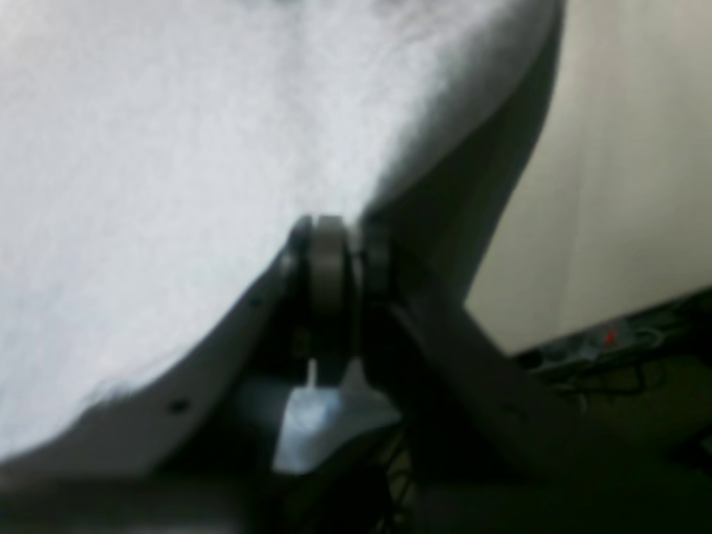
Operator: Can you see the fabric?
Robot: Yes
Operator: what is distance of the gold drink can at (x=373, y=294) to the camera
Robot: No gold drink can visible
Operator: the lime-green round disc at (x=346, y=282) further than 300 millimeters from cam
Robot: Not in view
